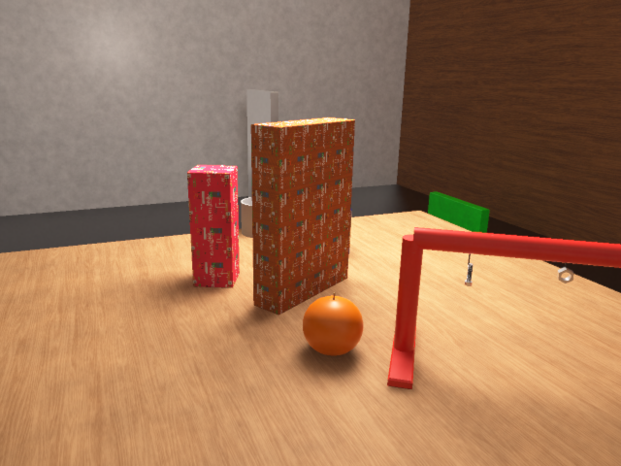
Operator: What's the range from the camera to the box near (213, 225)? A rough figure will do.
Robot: 838 millimetres
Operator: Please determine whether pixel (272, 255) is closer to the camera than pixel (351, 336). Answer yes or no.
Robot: No
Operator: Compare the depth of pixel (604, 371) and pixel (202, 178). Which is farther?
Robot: Pixel (202, 178)
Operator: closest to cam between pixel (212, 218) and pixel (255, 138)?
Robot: Pixel (255, 138)
